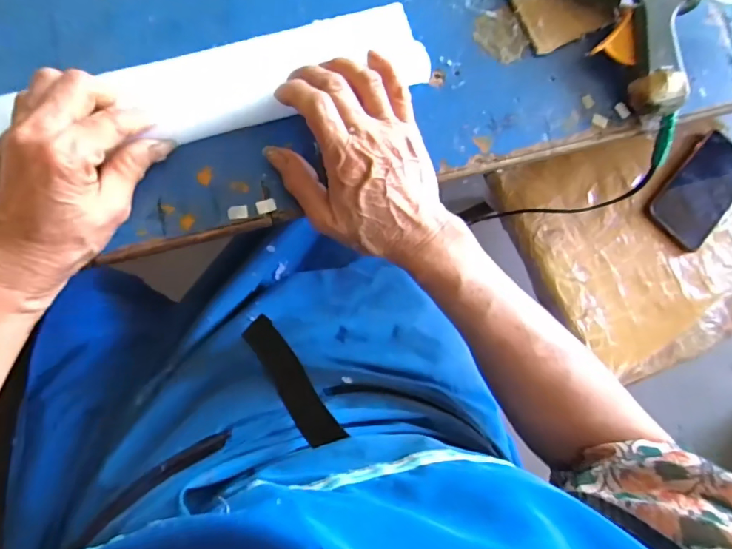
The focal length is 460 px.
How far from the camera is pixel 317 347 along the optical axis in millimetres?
384

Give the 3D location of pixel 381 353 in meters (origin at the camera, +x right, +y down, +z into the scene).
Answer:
(0.012, 0.066, 0.399)

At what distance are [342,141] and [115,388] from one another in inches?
10.33

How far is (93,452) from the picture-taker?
0.328m

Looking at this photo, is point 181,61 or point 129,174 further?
point 181,61

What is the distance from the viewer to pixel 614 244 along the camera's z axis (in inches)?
23.13

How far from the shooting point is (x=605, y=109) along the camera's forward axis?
0.353 metres

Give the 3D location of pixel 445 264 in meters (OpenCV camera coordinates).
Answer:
(0.050, -0.007, 0.297)

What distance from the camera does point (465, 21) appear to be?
0.331 metres

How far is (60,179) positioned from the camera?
219mm

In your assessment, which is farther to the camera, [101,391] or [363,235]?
[101,391]

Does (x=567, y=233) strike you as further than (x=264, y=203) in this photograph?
Yes

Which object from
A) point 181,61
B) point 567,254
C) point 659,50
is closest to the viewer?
point 181,61

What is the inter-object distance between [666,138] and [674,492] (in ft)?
0.811

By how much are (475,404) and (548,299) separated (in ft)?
0.791

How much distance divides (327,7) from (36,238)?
24.0 centimetres

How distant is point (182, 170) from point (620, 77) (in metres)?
0.328

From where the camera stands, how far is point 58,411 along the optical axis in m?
0.348

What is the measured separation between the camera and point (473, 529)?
0.626 ft

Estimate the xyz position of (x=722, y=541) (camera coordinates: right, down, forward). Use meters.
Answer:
(0.158, 0.118, 0.221)

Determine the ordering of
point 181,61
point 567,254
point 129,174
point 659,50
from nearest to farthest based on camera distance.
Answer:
point 129,174
point 181,61
point 659,50
point 567,254

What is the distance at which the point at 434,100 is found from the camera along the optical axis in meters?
0.327

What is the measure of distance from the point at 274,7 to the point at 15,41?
16.8 centimetres
